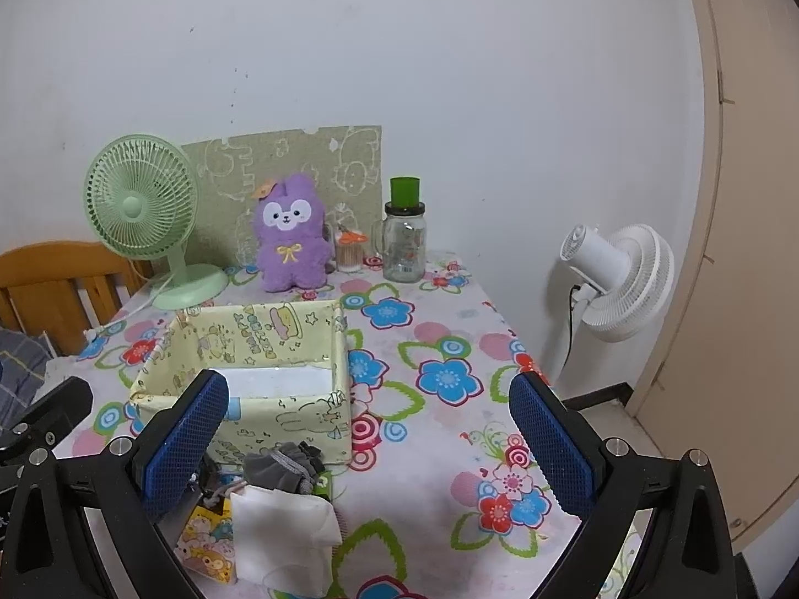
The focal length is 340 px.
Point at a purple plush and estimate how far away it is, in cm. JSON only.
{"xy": [293, 236], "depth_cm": 59.3}
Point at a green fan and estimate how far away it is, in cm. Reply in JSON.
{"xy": [142, 208], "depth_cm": 43.5}
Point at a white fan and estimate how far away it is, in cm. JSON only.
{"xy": [619, 280], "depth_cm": 59.1}
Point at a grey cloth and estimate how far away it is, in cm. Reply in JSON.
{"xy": [282, 467], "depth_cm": 22.7}
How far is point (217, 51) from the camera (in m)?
0.528
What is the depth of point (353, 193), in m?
0.687
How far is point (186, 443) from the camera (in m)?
0.075
